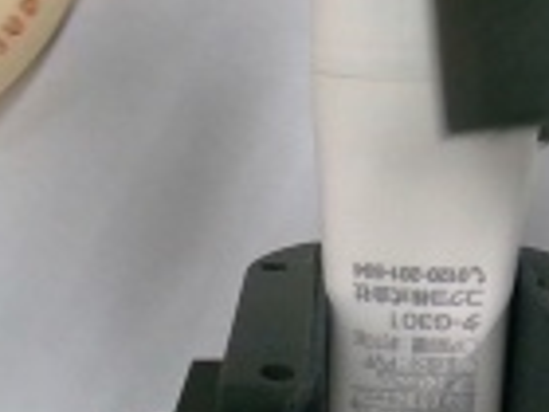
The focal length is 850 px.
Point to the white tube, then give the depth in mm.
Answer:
[417, 410], 84 mm

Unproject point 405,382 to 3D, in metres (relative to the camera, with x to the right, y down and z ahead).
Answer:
(0.013, 0.018, 0.083)

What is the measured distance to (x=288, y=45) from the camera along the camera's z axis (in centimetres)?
15.8

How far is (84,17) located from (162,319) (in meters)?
0.057

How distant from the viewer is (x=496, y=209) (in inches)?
3.07

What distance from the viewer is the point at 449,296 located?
0.261 ft

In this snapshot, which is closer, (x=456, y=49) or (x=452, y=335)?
(x=456, y=49)

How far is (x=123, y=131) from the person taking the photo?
15.7 centimetres

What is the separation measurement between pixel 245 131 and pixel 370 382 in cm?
7.9

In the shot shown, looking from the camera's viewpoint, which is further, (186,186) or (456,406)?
(186,186)

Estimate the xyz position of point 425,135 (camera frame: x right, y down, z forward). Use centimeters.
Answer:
(1.4, -0.6, 7.8)

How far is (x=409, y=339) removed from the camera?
82 mm

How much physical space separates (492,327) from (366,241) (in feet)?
0.049

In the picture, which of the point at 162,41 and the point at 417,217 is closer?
the point at 417,217

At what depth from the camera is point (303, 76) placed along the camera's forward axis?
157mm

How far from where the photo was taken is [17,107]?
160 mm

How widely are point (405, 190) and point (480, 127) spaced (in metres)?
0.021

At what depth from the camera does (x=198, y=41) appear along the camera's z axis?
16.0 centimetres
